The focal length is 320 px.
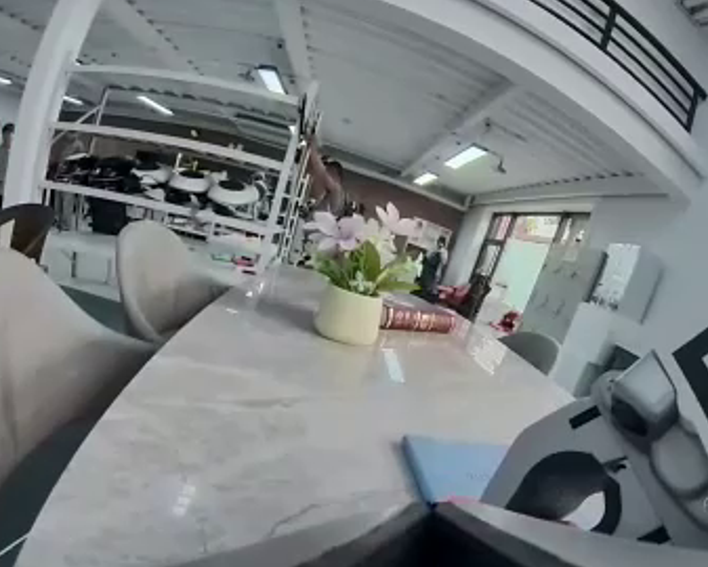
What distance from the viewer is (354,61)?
3.25 m

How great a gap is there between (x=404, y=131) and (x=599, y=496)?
5039 mm

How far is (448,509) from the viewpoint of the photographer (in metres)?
0.08

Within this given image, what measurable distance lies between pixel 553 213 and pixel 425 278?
7.431 ft

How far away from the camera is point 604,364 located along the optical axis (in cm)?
229.0

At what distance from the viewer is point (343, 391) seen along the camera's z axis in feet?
1.09

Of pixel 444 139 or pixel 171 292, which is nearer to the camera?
pixel 171 292

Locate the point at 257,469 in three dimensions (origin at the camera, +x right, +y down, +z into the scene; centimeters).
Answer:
(-7.2, 12.4, 19.5)

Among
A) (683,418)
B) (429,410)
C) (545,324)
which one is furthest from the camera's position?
(545,324)

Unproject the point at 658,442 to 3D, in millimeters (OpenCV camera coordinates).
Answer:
(113, 56, 74)

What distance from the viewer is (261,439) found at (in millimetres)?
227

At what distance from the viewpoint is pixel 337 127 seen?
527.9 cm

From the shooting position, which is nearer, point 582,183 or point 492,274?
point 582,183

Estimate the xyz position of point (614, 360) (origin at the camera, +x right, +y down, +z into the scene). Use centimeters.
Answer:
(239.9, 63.1, 225.4)

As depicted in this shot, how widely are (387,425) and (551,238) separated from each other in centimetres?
470.1

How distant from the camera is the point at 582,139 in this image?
107.77 inches

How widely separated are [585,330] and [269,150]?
5.68 m

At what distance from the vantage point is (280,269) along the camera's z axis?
93.6cm

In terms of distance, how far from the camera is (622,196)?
289.6 cm

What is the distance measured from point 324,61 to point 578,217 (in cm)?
372.3

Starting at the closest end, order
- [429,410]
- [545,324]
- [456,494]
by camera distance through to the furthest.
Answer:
[456,494], [429,410], [545,324]

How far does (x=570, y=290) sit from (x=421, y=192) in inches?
122.36
